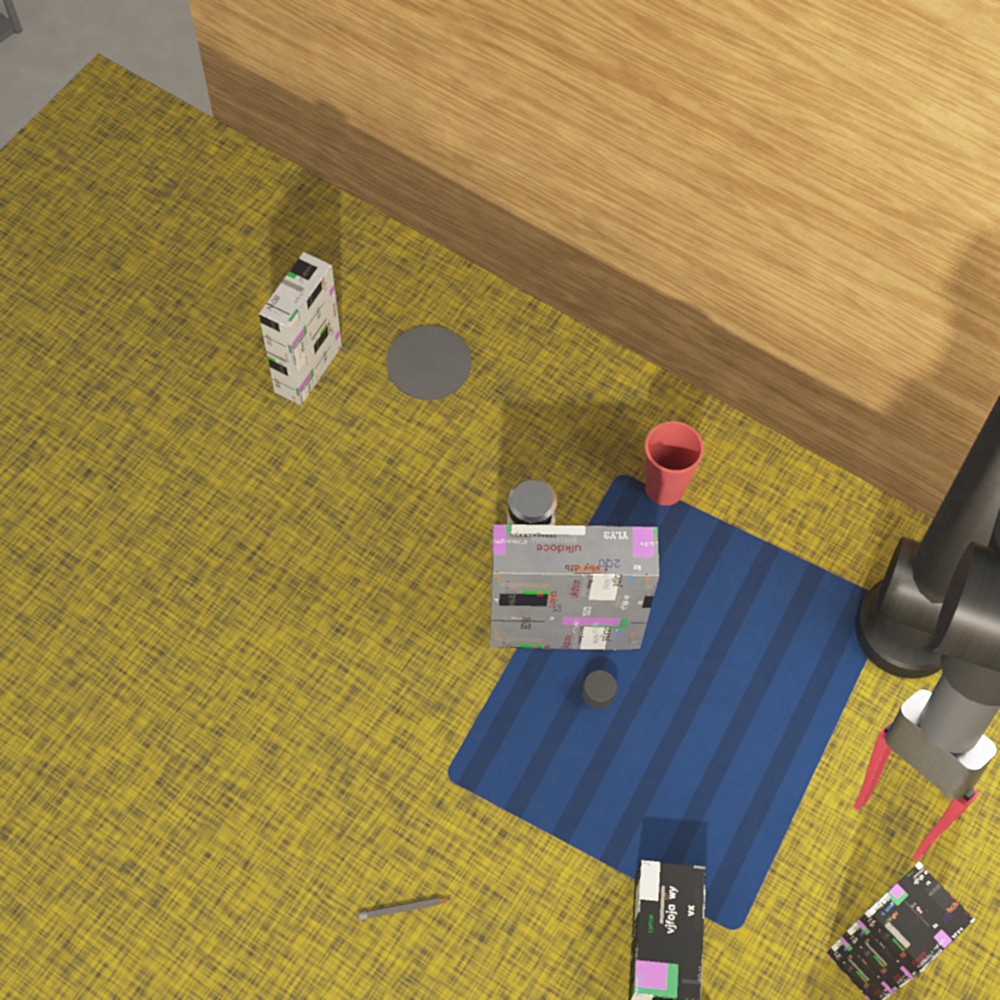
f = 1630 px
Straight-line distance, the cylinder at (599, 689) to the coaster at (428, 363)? 0.47 metres.
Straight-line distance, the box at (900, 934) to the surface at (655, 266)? 1.01 metres.
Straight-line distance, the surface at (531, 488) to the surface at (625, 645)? 0.21 metres.
